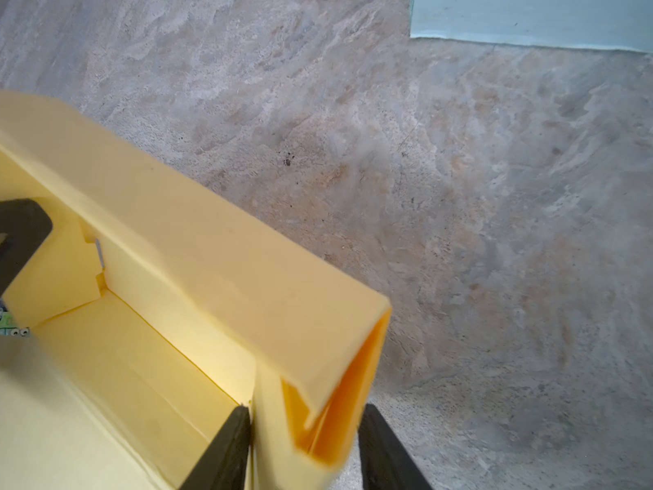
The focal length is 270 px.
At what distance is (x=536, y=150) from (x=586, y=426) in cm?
15.2

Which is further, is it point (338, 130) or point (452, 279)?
point (338, 130)

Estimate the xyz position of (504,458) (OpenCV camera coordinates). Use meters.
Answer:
(0.099, 0.112, 0.157)

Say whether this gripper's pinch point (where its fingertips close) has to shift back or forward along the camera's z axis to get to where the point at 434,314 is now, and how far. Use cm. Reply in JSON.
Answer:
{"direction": "forward", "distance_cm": 9.1}

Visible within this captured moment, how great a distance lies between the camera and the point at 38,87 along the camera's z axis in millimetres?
325

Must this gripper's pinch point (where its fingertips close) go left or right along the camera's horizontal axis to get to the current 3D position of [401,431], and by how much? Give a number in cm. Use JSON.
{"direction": "right", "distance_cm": 5.6}

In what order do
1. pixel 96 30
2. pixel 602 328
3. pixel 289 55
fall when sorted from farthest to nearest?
1. pixel 96 30
2. pixel 289 55
3. pixel 602 328

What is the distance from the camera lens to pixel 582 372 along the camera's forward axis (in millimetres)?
162

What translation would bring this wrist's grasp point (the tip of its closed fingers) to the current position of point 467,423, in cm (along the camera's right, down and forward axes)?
(9.2, 4.2, 7.4)

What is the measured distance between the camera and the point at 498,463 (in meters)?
0.157

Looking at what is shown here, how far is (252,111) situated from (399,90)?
0.408 ft

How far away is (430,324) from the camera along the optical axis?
0.180m

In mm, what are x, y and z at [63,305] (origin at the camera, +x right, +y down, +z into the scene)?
(-156, 33, 146)

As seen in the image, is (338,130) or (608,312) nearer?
(608,312)

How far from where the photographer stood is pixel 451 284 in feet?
0.604

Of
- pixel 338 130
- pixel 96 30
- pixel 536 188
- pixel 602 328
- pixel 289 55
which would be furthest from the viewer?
pixel 96 30

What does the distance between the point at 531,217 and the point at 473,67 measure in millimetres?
109

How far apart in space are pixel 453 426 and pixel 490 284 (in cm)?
8.3

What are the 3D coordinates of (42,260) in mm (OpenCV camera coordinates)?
(-145, 7, 126)

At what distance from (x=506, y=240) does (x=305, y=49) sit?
217 mm

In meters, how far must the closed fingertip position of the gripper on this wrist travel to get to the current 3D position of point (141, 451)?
0.094

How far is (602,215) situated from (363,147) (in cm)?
14.8

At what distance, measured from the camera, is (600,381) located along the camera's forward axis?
160 millimetres

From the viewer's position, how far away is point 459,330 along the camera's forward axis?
17.7 cm

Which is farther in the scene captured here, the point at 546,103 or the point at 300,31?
the point at 300,31

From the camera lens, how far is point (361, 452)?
0.289 ft

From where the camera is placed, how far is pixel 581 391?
16.0 centimetres
